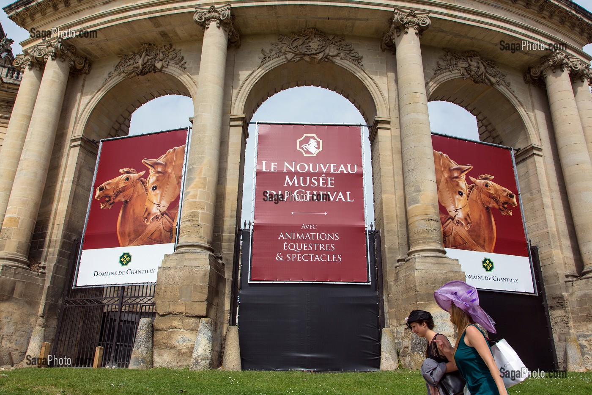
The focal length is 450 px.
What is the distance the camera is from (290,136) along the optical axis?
16688 millimetres

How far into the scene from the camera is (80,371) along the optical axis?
33.9ft

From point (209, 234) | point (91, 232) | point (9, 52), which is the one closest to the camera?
point (209, 234)

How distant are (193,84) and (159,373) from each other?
11.4 meters

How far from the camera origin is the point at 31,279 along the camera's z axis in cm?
1506

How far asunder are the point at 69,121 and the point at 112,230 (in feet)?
18.5

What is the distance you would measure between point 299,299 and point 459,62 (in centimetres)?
1190

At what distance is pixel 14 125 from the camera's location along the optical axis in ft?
57.6

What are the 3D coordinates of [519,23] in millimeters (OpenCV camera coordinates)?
(9035, -7030, 18125)

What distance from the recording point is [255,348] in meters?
13.7

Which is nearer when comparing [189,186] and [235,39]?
[189,186]

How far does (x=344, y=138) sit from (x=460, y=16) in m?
6.68

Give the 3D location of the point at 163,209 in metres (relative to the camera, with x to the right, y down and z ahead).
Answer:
(-4.59, 0.43, 15.59)

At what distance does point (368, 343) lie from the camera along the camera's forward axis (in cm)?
1387

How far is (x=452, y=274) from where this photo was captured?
12594mm

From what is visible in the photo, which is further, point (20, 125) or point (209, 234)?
point (20, 125)

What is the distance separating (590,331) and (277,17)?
1561 centimetres

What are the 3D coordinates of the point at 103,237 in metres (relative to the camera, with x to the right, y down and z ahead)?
(-6.83, 1.41, 15.96)

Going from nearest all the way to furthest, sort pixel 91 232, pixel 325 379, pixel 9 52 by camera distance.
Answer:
pixel 325 379 → pixel 91 232 → pixel 9 52

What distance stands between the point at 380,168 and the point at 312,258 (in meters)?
4.16

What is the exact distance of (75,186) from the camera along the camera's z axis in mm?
17469

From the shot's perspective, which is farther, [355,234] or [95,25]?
[95,25]

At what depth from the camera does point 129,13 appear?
17.7 meters
